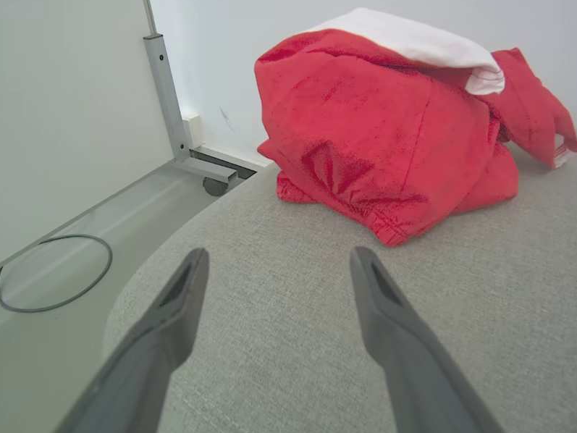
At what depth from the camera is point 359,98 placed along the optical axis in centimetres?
24.9

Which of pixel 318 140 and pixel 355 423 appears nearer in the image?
pixel 355 423

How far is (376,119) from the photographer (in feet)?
0.795

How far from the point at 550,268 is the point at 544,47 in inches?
18.31

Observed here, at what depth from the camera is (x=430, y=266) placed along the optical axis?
0.240m

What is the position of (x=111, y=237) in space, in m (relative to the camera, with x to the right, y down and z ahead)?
(-0.471, 0.057, 0.921)

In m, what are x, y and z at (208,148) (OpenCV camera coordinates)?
(-0.232, -0.196, 1.040)

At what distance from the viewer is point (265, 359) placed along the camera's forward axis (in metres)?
0.207

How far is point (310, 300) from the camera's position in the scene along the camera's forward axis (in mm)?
232

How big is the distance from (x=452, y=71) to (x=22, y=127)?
0.728m

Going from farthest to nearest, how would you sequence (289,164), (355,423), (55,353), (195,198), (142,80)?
(195,198)
(142,80)
(55,353)
(289,164)
(355,423)

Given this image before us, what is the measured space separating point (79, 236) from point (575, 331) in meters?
0.988

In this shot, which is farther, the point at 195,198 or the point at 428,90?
the point at 195,198

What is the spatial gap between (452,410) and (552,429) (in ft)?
0.516

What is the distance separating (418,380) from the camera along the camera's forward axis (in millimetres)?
68

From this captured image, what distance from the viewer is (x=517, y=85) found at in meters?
0.294

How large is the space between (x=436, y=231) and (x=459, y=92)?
0.341 feet

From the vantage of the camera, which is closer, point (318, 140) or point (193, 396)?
point (193, 396)

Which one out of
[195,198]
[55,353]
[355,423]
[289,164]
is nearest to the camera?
[355,423]

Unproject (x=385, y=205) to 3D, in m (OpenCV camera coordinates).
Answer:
(0.068, -0.007, 0.250)

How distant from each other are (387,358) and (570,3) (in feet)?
2.120

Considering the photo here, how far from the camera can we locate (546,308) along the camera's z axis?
0.207m

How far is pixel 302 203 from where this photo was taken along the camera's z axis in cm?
31.2
